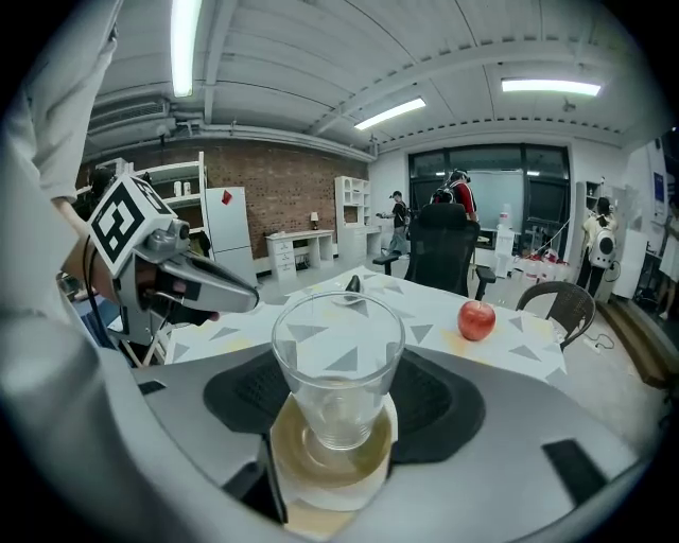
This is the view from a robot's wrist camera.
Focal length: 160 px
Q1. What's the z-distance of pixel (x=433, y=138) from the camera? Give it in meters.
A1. Roughly 2.613m.

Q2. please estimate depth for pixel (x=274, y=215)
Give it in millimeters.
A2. Roughly 2884mm.

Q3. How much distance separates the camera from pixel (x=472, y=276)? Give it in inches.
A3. Roughly 89.5in.

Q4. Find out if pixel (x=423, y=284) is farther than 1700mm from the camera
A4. No.

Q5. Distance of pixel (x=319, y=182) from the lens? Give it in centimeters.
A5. Roughly 332.3cm.

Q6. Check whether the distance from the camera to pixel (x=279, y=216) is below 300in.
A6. Yes.

